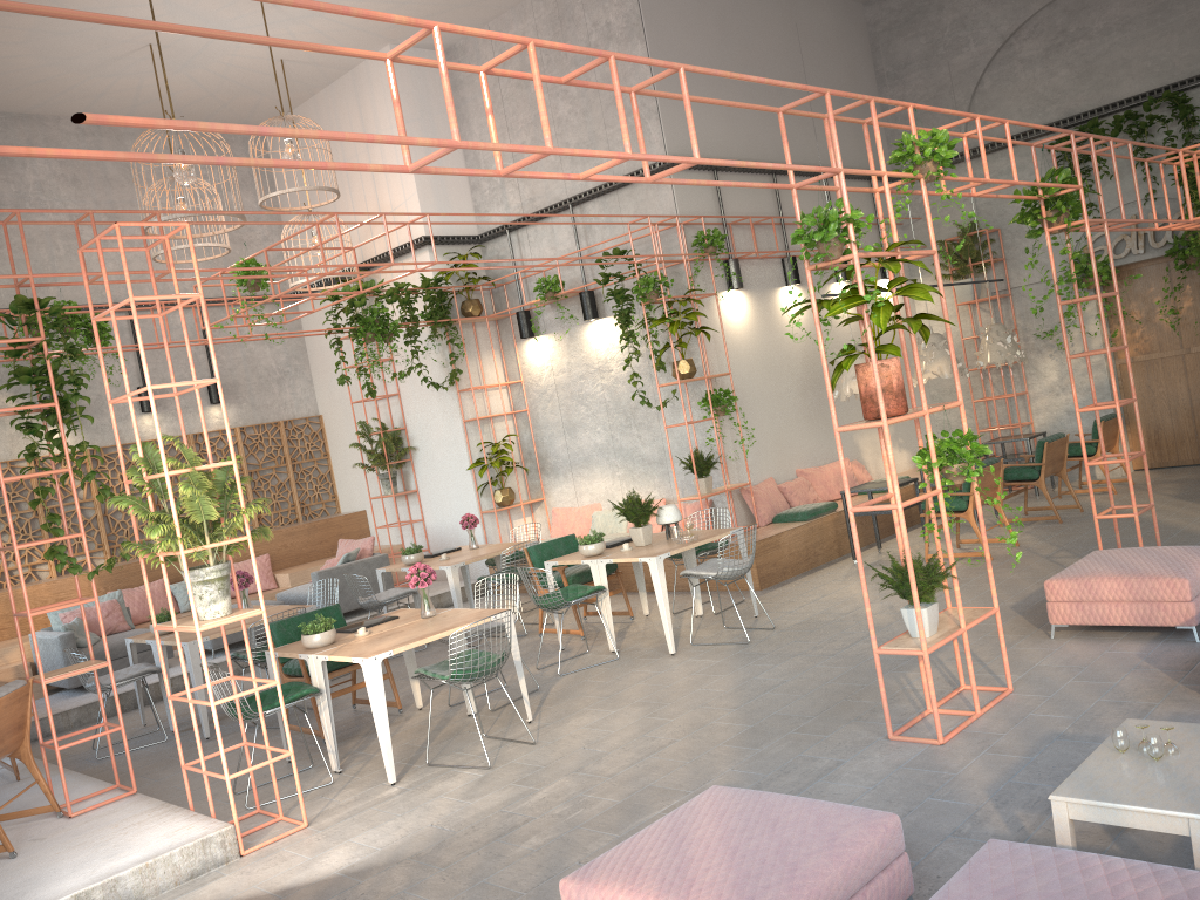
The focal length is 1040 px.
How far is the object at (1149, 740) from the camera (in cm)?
390.4
